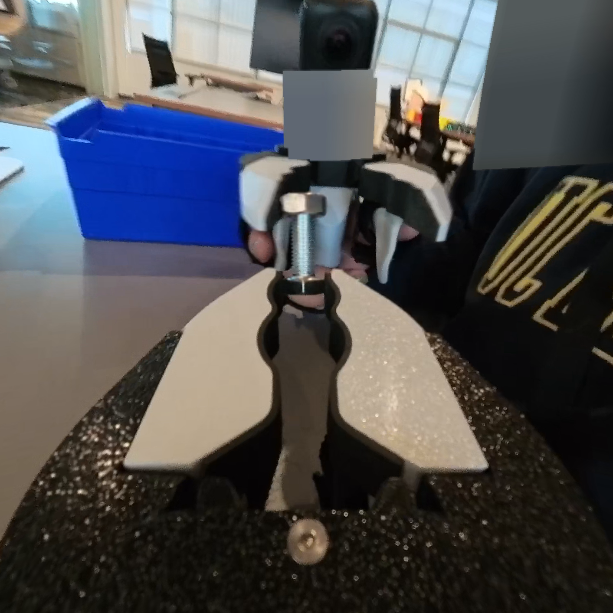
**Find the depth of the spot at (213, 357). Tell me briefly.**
Somewhere near 8.6 centimeters.

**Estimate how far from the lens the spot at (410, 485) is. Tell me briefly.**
Around 6.4 centimeters.

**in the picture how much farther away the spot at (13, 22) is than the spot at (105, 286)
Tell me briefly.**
Close to 11.2 centimeters.

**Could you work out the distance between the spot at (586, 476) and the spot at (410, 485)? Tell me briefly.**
About 16.0 centimeters, straight-line.

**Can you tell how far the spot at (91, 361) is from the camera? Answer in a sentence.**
I'd say 21.7 centimeters.

